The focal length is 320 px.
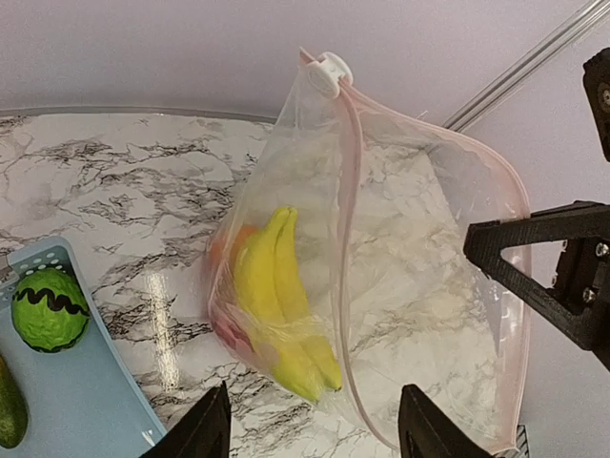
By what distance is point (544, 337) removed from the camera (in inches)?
20.88

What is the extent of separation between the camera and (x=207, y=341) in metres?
0.340

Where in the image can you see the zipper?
(346,201)

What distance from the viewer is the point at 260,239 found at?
0.285 meters

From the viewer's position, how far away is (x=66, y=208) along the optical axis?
0.311 meters

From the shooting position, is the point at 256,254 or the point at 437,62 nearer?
the point at 256,254

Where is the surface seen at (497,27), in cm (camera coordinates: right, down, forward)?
(33.2, -37.1, 42.6)

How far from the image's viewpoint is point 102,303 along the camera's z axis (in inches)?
11.69

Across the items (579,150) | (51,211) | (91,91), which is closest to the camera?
(51,211)

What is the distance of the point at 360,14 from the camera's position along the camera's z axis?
38.5 cm

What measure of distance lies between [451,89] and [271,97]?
14.73 inches

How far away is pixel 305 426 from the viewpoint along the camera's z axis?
34.9cm

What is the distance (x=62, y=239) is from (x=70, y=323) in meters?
0.075

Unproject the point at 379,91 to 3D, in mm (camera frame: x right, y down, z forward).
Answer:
(129, -269, 552)

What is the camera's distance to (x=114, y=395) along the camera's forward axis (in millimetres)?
262

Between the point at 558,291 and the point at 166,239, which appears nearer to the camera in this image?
the point at 558,291

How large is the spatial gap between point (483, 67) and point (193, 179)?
1.912ft

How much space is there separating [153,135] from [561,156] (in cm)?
71.9
